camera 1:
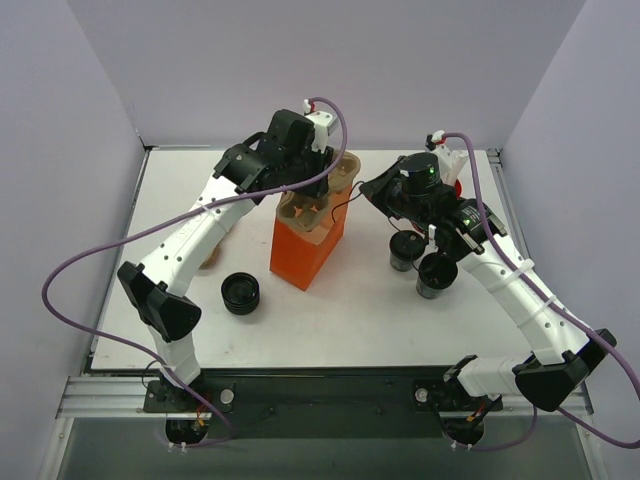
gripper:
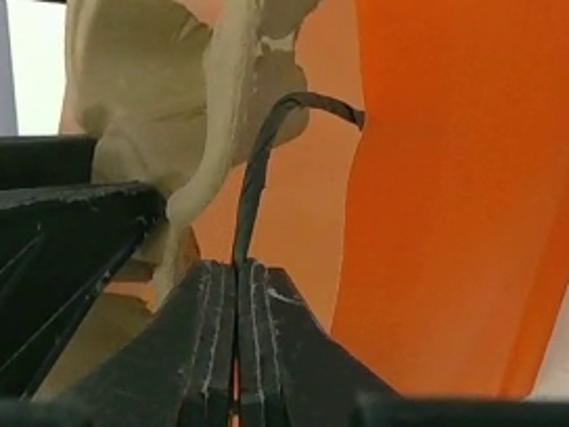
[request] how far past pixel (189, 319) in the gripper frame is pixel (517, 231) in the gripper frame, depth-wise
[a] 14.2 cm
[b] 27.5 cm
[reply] [b]
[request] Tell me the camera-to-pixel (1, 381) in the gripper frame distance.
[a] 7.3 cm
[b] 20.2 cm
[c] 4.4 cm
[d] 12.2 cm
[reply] [b]
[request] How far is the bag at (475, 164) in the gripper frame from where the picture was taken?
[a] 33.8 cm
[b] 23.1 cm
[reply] [a]
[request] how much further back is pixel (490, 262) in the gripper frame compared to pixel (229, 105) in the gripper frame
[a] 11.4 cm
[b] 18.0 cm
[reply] [b]
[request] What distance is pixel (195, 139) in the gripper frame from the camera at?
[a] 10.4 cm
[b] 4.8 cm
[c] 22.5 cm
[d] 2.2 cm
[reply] [c]
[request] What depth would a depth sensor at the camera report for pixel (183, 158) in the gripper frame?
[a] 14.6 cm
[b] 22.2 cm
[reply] [b]
